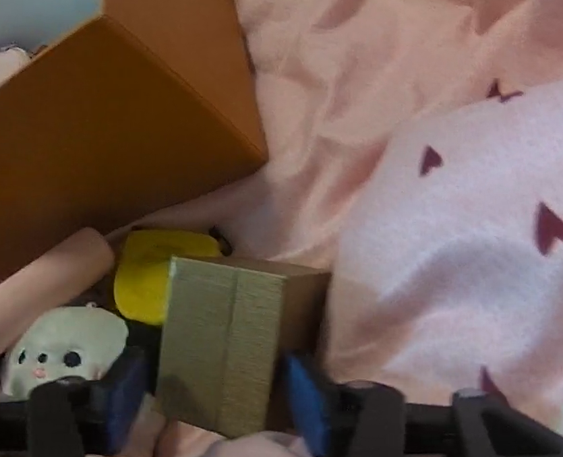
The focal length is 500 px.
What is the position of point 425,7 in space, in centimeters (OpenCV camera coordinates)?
(8.2, -12.1, 25.3)

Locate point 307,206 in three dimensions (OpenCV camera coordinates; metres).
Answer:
(0.012, -0.010, 0.227)

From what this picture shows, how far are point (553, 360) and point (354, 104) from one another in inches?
6.21

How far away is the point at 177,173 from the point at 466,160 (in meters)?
0.133

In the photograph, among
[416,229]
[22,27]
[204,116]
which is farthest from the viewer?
[22,27]

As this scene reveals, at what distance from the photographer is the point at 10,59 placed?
13.75 inches

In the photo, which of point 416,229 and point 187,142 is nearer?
point 416,229

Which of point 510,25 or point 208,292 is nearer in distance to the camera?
point 208,292

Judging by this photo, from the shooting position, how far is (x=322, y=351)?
0.176 meters

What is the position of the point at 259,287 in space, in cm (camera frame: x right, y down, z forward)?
(-0.6, 1.6, 13.8)

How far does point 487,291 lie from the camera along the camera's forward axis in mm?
127

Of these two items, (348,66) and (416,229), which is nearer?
(416,229)

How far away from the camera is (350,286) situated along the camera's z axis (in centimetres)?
17.1

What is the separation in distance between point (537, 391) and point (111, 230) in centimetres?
22.9

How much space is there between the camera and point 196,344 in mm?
143

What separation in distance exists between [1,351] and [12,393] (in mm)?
24

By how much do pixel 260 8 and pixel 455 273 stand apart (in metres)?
0.212

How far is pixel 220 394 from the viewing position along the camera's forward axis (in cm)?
13.8

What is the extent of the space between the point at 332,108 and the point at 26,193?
15.1 centimetres

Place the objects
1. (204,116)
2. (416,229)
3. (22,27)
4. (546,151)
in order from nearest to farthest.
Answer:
(546,151) < (416,229) < (204,116) < (22,27)

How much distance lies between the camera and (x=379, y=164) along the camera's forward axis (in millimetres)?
211

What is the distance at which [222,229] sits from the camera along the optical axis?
9.63 inches

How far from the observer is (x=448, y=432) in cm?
8.3
